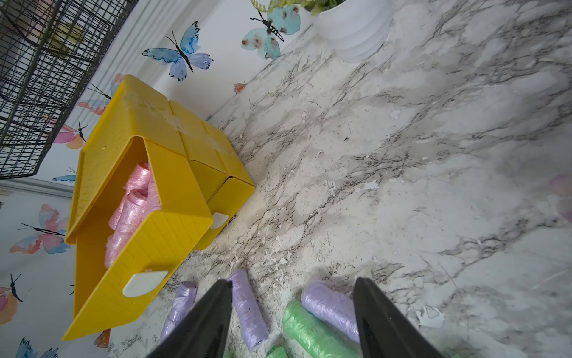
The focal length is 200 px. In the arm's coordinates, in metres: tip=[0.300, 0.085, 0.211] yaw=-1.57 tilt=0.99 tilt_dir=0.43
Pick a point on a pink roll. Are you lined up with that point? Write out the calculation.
Pink roll: pixel (135, 202)
Spot straight below the gripper: (377, 278)
Offset right in the picture ≈ -0.253 m
Offset up in the picture ≈ 0.084 m
Picture right, in the arm's axes = (cos(yaw), sin(yaw)) = (cos(-1.57), sin(-1.57)) = (0.001, -1.000)
Picture up, in the arm's axes = (-sin(yaw), cos(yaw)) = (1.000, 0.001)
Move = offset right · picture right + offset up · picture up = -0.253 · (0.001, -1.000) + 0.084 · (1.000, 0.001) = (0.084, 0.253) m
Target = tip + move = (0.300, 0.085) + (0.084, 0.253) = (0.384, 0.338) m
Distance to move = √(0.084² + 0.253²) = 0.267 m
Lined up (within 0.02 m)? 0.267 ≥ 0.02, so no
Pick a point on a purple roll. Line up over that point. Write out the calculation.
Purple roll: pixel (326, 303)
Spot straight below the gripper: (377, 278)
Offset right in the picture ≈ -0.058 m
Offset up in the picture ≈ -0.027 m
Picture right, in the arm's axes = (cos(yaw), sin(yaw)) = (cos(-1.57), sin(-1.57)) = (0.001, -1.000)
Picture up, in the arm's axes = (-sin(yaw), cos(yaw)) = (1.000, 0.001)
Move = offset right · picture right + offset up · picture up = -0.058 · (0.001, -1.000) + (-0.027) · (1.000, 0.001) = (-0.027, 0.058) m
Target = tip + move = (0.300, 0.085) + (-0.027, 0.058) = (0.273, 0.143) m
Distance to move = √((-0.027)² + 0.058²) = 0.064 m
Already lined up (within 0.02 m)? 0.064 ≥ 0.02, so no
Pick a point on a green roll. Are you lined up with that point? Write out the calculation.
Green roll: pixel (302, 326)
Spot straight below the gripper: (377, 278)
Offset right in the picture ≈ -0.093 m
Offset up in the picture ≈ -0.054 m
Picture right, in the arm's axes = (cos(yaw), sin(yaw)) = (cos(-1.57), sin(-1.57)) = (0.001, -1.000)
Picture up, in the arm's axes = (-sin(yaw), cos(yaw)) = (1.000, 0.001)
Move = offset right · picture right + offset up · picture up = -0.093 · (0.001, -1.000) + (-0.054) · (1.000, 0.001) = (-0.054, 0.093) m
Target = tip + move = (0.300, 0.085) + (-0.054, 0.093) = (0.246, 0.178) m
Distance to move = √((-0.054)² + 0.093²) = 0.108 m
Lined up (within 0.02 m)? 0.108 ≥ 0.02, so no
